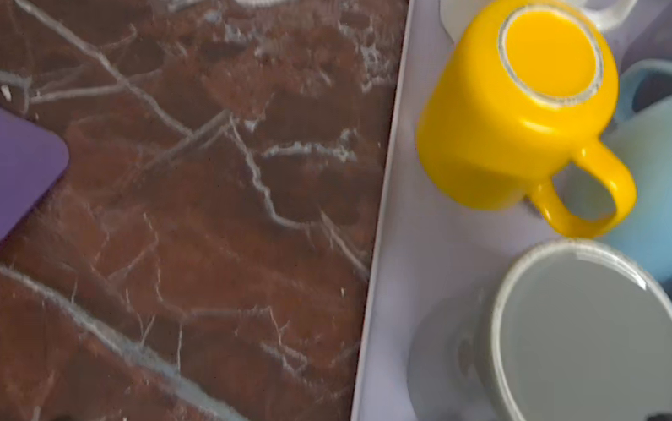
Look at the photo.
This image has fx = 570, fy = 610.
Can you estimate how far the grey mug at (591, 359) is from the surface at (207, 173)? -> Roughly 21.5 cm.
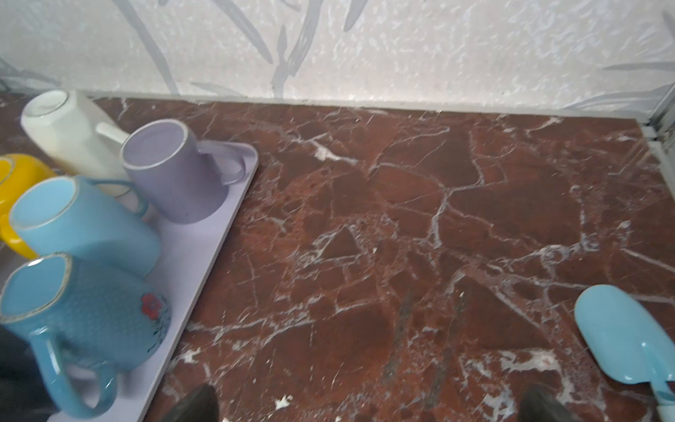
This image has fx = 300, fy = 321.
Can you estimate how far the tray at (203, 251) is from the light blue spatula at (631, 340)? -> Roughly 43.7 cm.
